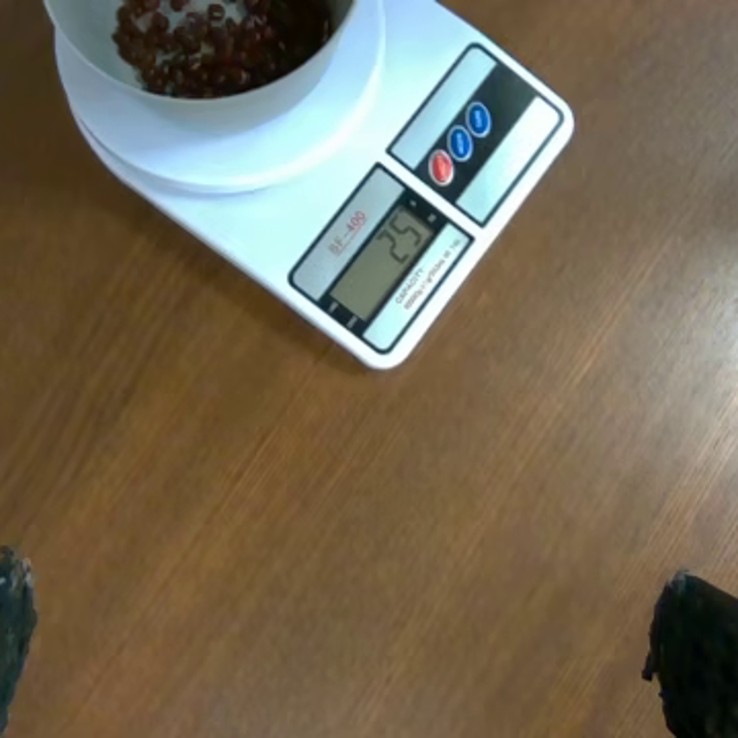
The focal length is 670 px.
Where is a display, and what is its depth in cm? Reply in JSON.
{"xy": [404, 234], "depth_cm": 29.6}
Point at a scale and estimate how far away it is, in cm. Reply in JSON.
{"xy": [355, 197], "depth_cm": 29.5}
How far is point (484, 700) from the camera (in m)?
0.288
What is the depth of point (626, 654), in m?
0.291
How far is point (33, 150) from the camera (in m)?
0.321
